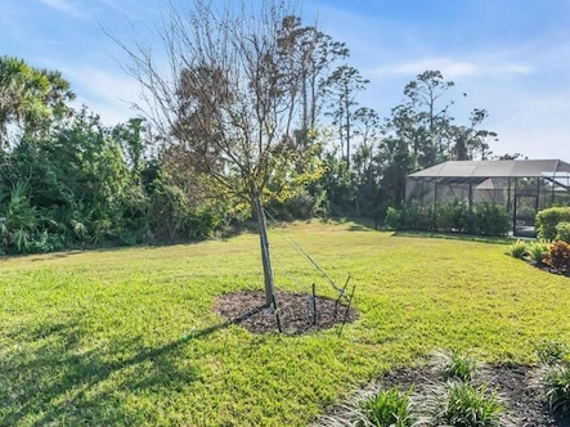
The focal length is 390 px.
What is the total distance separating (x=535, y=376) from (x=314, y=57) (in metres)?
4.28

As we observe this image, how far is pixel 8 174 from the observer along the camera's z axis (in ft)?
39.9

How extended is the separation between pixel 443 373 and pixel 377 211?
21623 millimetres

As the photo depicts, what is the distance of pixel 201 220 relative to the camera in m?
15.0

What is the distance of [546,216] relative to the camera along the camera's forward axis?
12293mm

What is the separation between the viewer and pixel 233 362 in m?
3.92

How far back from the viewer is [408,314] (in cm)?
541

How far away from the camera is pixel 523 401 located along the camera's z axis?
126 inches

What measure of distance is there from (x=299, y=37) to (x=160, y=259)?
702 centimetres

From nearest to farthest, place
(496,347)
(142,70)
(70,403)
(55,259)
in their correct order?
(70,403) → (496,347) → (142,70) → (55,259)

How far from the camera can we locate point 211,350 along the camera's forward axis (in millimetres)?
4159

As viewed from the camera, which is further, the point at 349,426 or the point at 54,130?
the point at 54,130

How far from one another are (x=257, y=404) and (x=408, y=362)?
1.63 meters

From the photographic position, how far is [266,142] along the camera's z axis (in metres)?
5.18

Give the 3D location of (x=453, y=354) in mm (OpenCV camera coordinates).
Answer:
(1612, 1347, 3800)

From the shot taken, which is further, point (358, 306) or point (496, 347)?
point (358, 306)

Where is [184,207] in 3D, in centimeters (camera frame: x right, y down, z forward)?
(-359, -21, 1400)

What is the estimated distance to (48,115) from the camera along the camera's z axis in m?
14.0

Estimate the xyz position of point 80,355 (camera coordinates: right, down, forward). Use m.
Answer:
(-2.10, 1.45, 4.03)

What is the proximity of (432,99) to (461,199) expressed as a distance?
668 inches

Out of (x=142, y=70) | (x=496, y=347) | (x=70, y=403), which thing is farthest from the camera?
(x=142, y=70)

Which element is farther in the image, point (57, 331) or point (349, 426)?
point (57, 331)

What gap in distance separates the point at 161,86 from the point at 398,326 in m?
4.32
